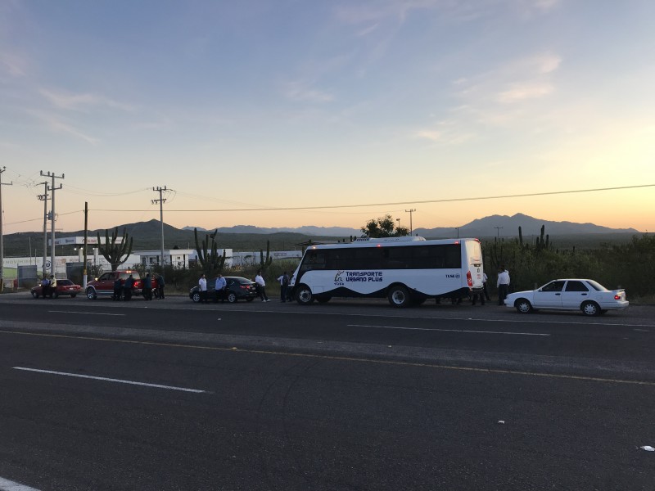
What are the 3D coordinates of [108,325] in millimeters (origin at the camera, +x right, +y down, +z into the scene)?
(-7281, 2654, 18141)

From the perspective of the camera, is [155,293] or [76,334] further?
[155,293]

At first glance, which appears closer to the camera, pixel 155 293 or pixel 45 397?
pixel 45 397

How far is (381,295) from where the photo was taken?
2448cm

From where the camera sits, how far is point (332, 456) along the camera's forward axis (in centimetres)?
546

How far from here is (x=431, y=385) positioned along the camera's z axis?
8.51 metres

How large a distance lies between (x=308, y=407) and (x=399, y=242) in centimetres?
1740

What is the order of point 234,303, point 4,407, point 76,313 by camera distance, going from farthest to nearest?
point 234,303 → point 76,313 → point 4,407

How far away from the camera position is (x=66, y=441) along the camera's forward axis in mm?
6105

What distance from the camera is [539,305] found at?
19859mm

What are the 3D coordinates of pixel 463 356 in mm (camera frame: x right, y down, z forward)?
(2693, 2205, 10844)

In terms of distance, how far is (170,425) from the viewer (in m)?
6.62

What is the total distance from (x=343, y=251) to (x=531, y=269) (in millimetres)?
10820

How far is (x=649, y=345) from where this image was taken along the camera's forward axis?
12.0m

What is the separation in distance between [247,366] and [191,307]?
53.0 ft

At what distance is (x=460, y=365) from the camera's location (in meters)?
10.1

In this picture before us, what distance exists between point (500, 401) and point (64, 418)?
5784mm

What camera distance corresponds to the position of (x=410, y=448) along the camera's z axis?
223 inches

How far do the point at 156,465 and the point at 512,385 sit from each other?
5430 millimetres

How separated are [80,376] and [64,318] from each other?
12.5 m

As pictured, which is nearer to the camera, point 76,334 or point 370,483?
point 370,483

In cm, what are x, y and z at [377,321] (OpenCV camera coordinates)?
(166, 250, 1800)

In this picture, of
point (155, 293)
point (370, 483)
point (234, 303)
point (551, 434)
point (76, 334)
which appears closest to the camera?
point (370, 483)
